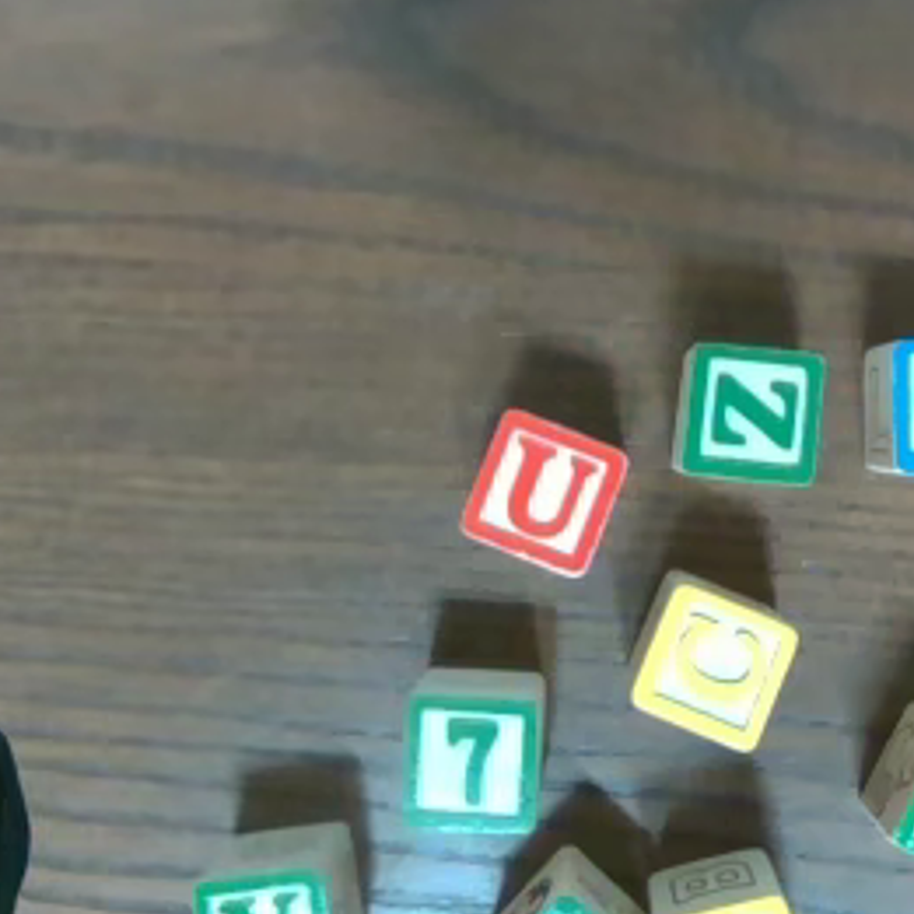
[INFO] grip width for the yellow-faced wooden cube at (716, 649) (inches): 1.3
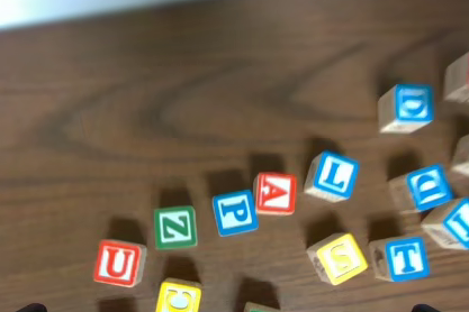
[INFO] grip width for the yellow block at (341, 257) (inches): 1.2
